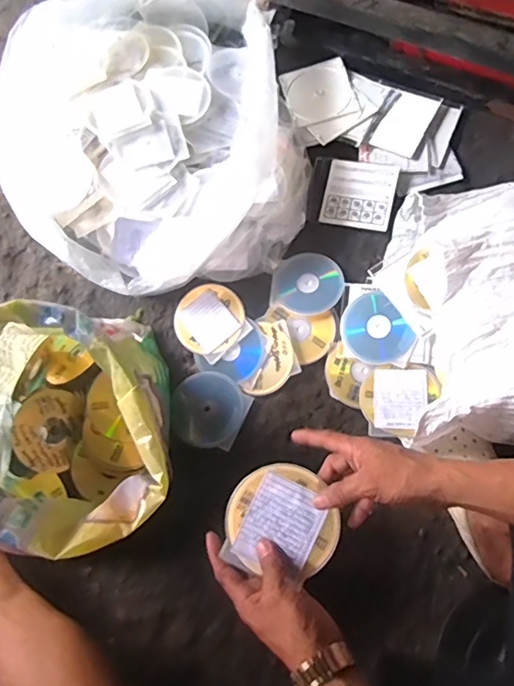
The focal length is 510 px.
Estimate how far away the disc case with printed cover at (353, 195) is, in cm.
91.5
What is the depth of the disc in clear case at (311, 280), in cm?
87.4
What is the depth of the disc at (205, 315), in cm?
86.8
